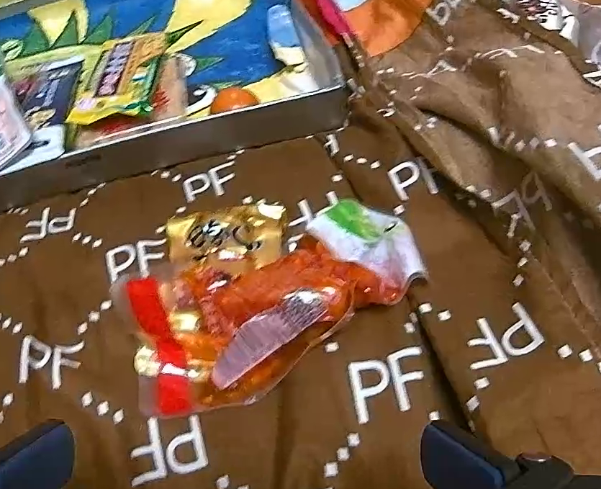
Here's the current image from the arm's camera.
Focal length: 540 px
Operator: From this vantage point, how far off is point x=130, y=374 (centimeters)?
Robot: 21.9 centimeters
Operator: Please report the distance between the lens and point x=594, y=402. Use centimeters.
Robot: 17.0 centimeters
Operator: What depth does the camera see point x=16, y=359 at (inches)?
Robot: 8.7 inches
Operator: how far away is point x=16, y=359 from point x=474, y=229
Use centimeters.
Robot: 22.6 centimeters
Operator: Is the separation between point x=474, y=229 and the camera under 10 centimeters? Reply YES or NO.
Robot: NO
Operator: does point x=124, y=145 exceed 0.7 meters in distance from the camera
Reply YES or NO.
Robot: NO
